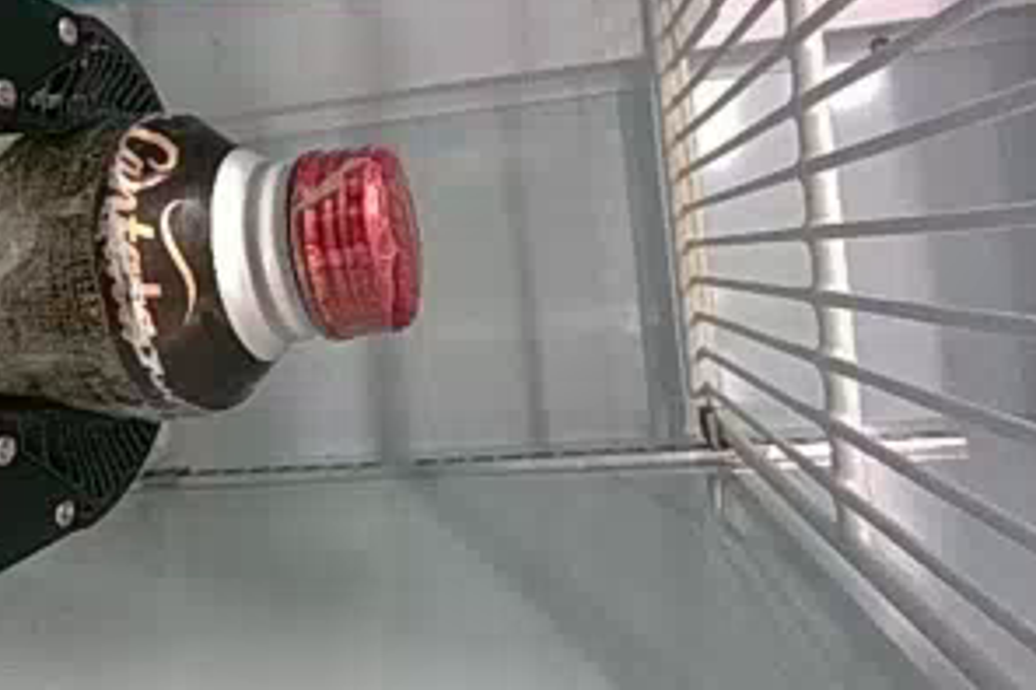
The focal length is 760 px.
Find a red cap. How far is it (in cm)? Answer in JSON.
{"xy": [351, 208], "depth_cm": 14.2}
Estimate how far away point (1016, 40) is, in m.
0.358
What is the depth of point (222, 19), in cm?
41.0
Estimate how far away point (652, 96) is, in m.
0.380
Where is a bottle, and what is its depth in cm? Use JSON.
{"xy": [99, 267], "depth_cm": 13.4}
